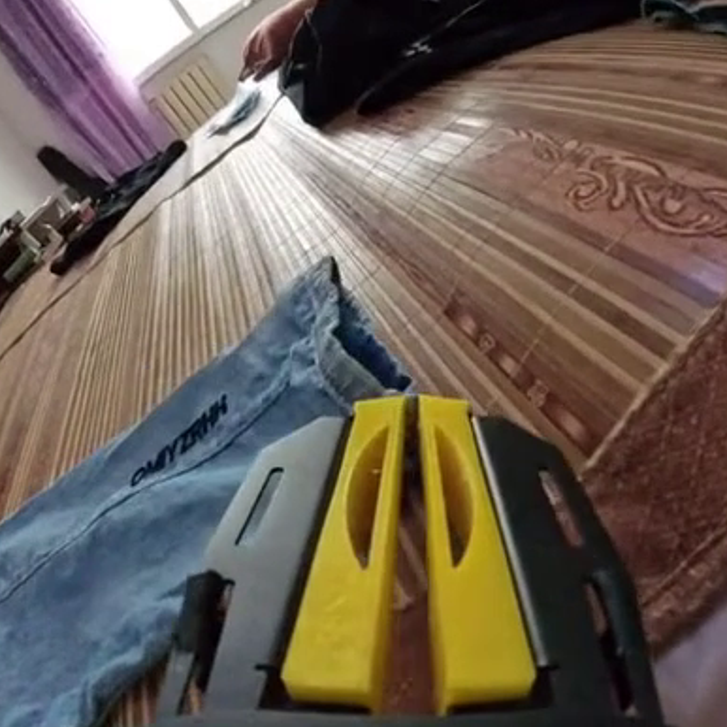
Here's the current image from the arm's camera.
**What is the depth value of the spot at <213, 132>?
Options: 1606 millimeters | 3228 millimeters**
1606 millimeters

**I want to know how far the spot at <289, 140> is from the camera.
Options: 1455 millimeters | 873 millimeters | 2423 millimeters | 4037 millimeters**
873 millimeters

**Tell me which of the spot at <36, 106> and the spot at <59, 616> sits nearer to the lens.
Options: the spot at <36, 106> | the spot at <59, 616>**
the spot at <59, 616>

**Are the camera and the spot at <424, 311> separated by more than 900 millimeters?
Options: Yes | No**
No

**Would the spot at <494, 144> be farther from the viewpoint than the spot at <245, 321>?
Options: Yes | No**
No

